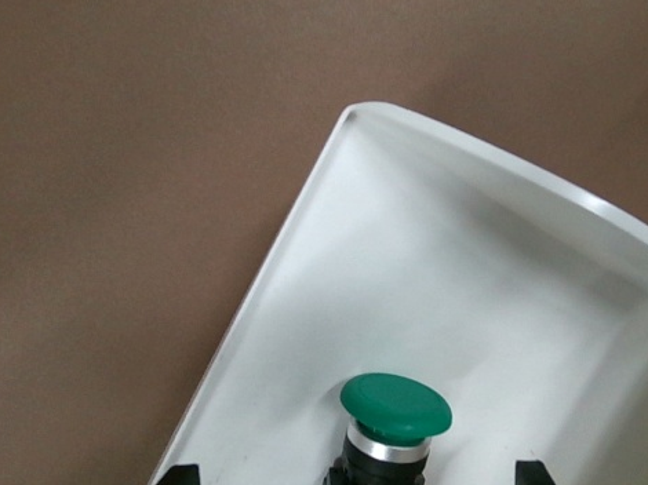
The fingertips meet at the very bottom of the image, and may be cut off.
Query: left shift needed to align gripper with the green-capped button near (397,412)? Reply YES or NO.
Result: NO.
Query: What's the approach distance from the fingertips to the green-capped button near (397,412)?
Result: 0.7 centimetres forward.
